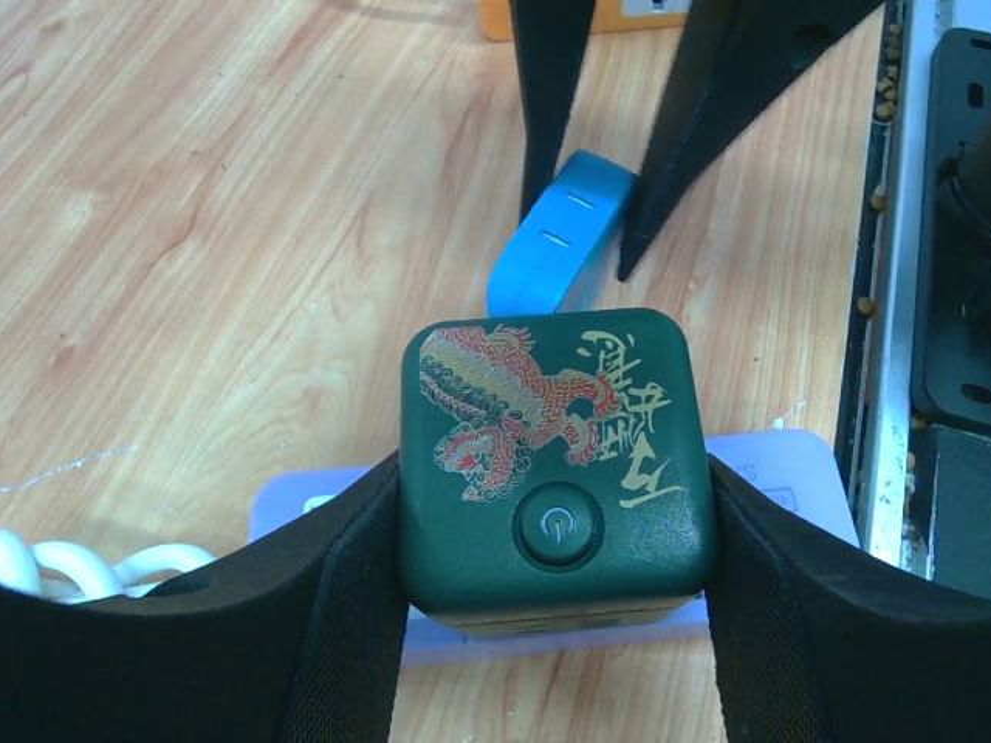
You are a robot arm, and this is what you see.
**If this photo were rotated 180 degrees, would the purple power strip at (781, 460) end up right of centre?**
no

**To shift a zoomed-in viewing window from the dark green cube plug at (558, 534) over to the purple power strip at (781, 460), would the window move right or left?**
right

